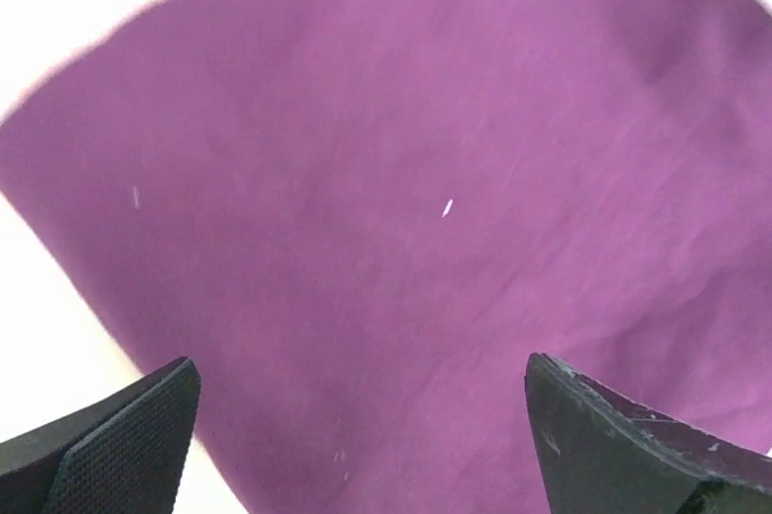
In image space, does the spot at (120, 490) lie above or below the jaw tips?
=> below
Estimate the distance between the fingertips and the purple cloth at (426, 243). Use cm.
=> 11.0 centimeters
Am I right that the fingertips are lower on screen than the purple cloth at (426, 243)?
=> yes
